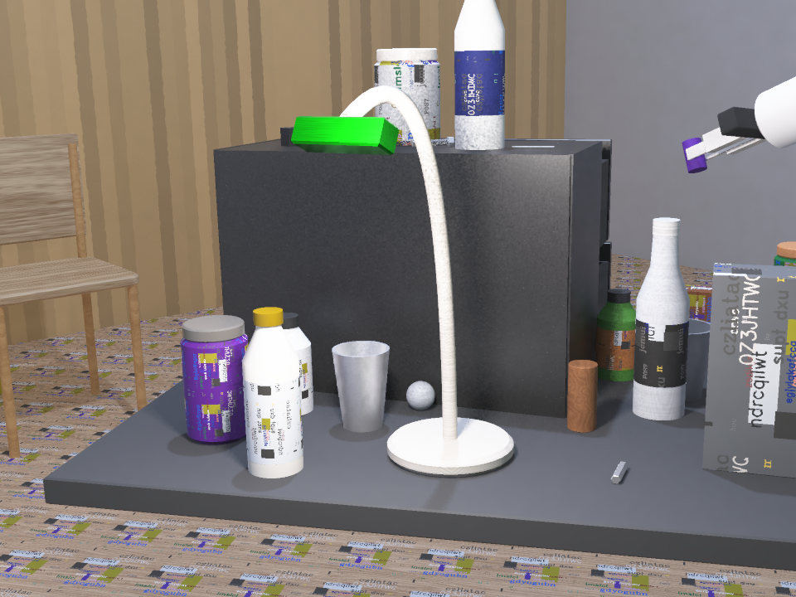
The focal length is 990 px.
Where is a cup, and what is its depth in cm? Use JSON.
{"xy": [361, 383], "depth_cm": 111.2}
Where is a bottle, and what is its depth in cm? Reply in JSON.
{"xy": [272, 399], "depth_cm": 99.1}
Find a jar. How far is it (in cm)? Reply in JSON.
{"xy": [214, 378], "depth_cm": 107.9}
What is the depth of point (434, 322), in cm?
119.5
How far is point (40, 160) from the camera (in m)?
3.027
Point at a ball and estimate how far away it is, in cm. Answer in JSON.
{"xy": [420, 395], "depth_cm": 118.3}
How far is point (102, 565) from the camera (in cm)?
213.7
